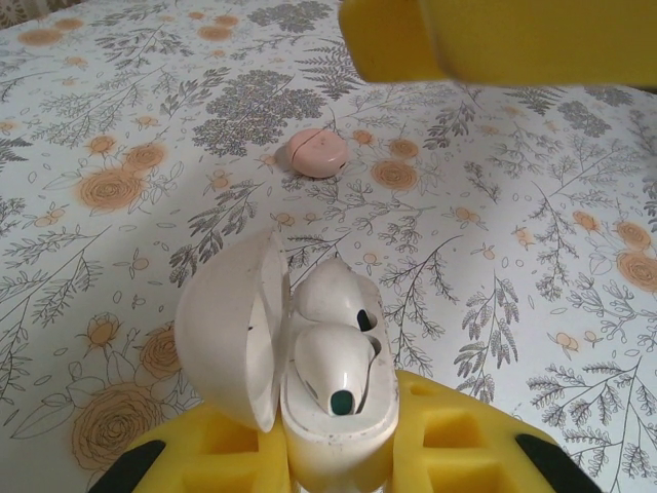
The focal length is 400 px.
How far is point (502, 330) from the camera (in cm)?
25.0
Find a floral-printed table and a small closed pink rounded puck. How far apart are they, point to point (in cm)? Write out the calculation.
Floral-printed table: at (513, 258), depth ≈ 29.1 cm
Small closed pink rounded puck: at (316, 153), depth ≈ 31.4 cm
Difference across the image ≈ 16.6 cm
Depth difference = 31.4 − 29.1 = 2.3 cm
Distance = √(difference across the image² + depth difference²) = √(16.6² + 2.3²) = 16.8 cm
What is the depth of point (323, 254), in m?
0.274
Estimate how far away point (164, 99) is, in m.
0.374
